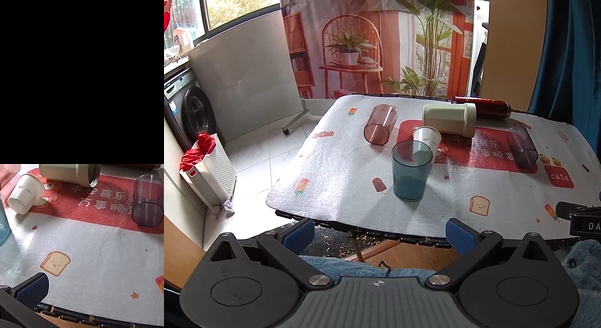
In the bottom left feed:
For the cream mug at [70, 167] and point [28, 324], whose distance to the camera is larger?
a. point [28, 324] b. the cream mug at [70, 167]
b.
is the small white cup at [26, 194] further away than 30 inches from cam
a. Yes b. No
b.
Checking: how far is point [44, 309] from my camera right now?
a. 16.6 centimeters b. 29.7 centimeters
b.
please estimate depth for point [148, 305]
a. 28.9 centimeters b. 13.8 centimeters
a.
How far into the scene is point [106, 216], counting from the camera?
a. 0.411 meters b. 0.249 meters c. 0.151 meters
a.
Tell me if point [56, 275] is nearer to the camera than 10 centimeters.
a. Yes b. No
b.
